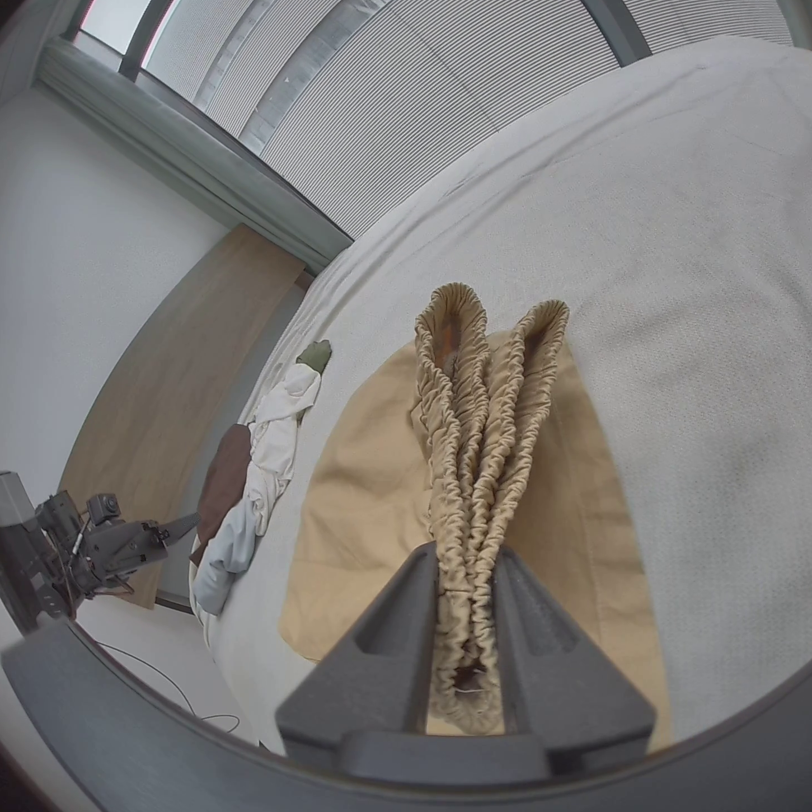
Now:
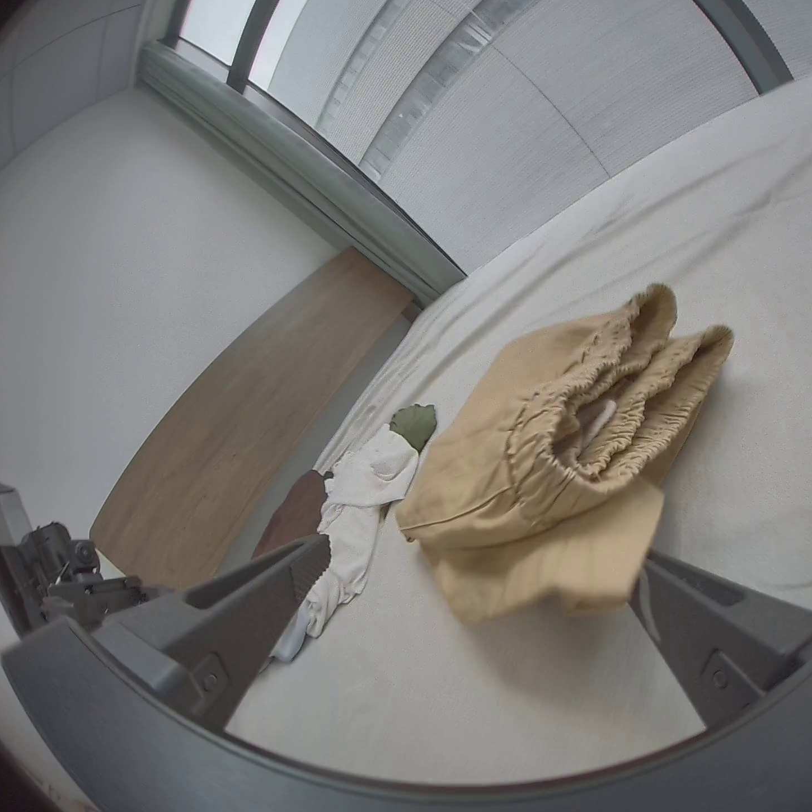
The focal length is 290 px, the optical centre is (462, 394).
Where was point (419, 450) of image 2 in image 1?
[320, 372]
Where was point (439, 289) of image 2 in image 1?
[328, 256]
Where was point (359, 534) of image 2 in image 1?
[283, 437]
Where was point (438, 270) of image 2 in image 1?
[326, 238]
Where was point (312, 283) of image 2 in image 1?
[207, 262]
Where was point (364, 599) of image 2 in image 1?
[294, 484]
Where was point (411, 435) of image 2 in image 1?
[312, 363]
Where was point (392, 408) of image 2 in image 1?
[296, 357]
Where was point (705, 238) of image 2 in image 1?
[504, 192]
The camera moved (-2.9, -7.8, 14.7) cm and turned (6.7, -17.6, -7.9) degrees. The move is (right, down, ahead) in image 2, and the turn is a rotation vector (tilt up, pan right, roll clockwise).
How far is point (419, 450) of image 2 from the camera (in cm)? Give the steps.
Match in image 1: (320, 372)
Lens distortion: too large to triangulate
Depth ≈ 39.5 cm
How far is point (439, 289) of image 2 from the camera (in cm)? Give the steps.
Match in image 1: (328, 256)
Lens distortion: too large to triangulate
Depth ≈ 124.2 cm
